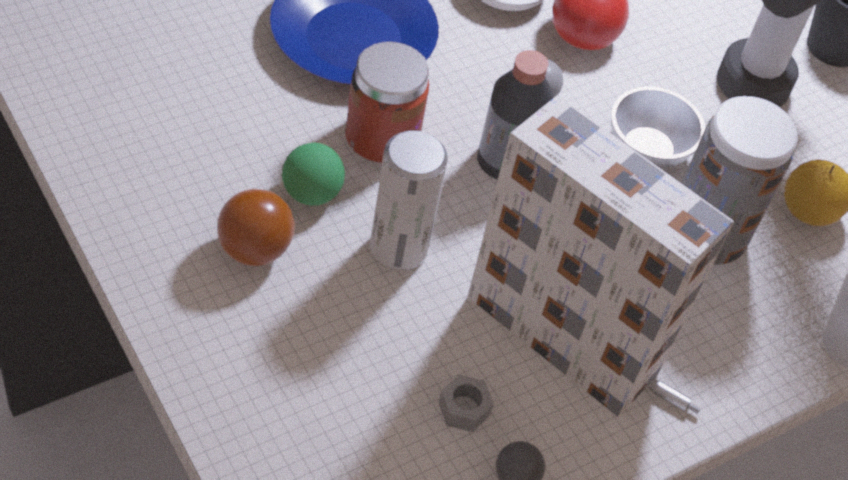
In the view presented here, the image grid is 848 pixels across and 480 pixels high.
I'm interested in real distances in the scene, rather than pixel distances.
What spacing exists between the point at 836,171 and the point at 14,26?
2.615ft

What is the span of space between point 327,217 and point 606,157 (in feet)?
1.02

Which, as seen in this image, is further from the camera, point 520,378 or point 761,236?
point 761,236

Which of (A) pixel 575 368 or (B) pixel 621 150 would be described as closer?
(B) pixel 621 150

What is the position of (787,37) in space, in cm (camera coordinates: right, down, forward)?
(35.2, -19.6, 134.9)

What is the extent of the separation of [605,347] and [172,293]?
14.56 inches

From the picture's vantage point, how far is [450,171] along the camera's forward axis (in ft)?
4.31

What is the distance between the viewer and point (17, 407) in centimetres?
213.7

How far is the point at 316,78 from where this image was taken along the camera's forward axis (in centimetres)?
136.3

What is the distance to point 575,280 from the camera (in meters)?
1.10

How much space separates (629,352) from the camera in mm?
1109

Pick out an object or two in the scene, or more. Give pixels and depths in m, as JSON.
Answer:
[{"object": "jar", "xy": [742, 166], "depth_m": 1.177}]

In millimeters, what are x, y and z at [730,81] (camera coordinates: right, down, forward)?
(308, -159, 1400)

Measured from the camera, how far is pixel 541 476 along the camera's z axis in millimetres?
1100

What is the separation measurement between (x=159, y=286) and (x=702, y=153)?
481mm

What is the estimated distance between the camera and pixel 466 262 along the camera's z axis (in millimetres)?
1251

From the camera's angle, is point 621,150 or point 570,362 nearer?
point 621,150

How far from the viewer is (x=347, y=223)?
126.1 cm
